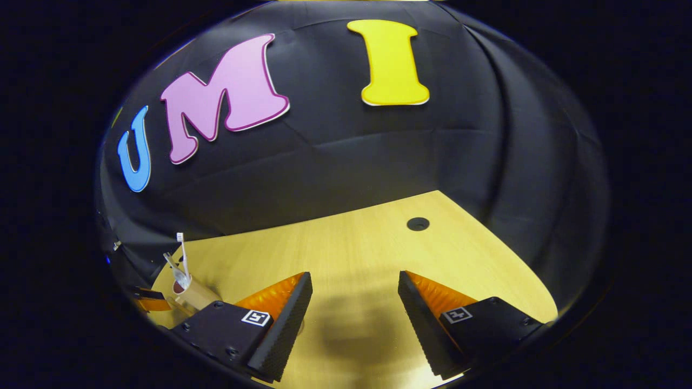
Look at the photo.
Distance (the spot at pixel <361, 183>, the spot at pixel <263, 247>) (inches)	13.1
camera range to the spot at pixel <389, 172> (inches)	16.8
closer to camera (the spot at pixel <436, 316> vs the spot at pixel <274, 258>)	spot at pixel <436, 316>
the spot at pixel <361, 183> camera range (inches)	17.3
measured depth of the spot at pixel <433, 301> (inches)	3.3
depth reading for the spot at pixel <339, 147> (inches)	14.7
distance from camera to the spot at pixel <263, 247> (inches)	16.4
